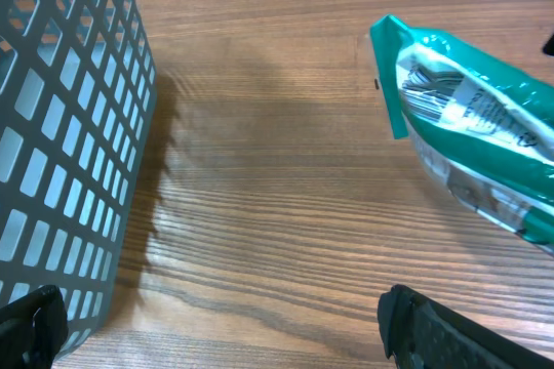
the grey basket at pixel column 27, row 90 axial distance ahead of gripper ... 11.1cm
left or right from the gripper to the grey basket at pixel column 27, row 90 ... left
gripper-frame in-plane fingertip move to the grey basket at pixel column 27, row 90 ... 10.7cm left, 4.0cm up
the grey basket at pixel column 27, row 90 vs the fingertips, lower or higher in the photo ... higher
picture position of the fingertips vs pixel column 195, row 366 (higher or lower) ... higher
